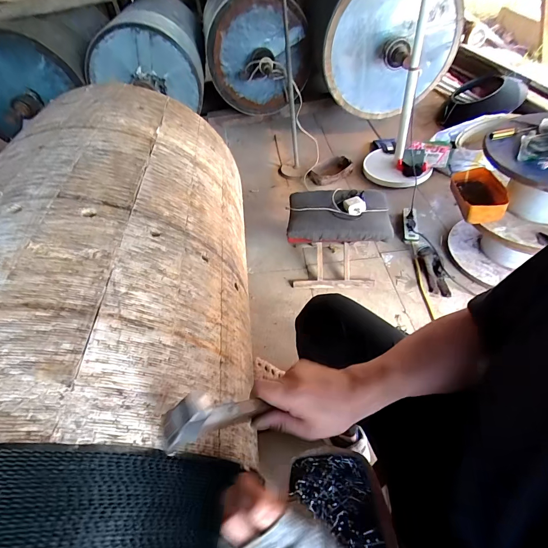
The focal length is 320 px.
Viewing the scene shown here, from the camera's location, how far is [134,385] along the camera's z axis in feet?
1.106

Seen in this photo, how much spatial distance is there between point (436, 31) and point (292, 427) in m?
1.888

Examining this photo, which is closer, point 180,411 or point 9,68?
point 180,411

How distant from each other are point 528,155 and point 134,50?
1.697 metres

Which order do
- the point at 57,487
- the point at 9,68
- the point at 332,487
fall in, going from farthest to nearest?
the point at 9,68 → the point at 332,487 → the point at 57,487

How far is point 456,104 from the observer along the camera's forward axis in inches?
65.34

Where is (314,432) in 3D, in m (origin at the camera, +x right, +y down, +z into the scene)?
(0.044, 0.175, 0.353)

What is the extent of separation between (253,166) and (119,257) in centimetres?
146.2

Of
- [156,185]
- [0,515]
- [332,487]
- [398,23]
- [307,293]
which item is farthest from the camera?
[398,23]

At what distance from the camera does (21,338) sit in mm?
317

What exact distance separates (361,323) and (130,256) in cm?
39.7

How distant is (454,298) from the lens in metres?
1.084

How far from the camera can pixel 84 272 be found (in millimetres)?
389

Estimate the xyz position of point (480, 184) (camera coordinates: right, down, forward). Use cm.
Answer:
(67.9, -29.4, 104.8)

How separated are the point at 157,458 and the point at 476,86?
90.37 inches

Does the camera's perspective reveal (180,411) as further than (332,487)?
No

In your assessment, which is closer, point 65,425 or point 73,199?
point 65,425

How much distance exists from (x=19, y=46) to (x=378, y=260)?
1.912 meters

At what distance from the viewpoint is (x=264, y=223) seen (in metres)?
1.448

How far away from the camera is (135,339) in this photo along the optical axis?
369 millimetres

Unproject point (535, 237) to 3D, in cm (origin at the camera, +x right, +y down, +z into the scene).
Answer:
(75.5, -10.6, 91.9)

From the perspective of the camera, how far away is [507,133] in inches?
36.48

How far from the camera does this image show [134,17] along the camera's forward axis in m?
1.488
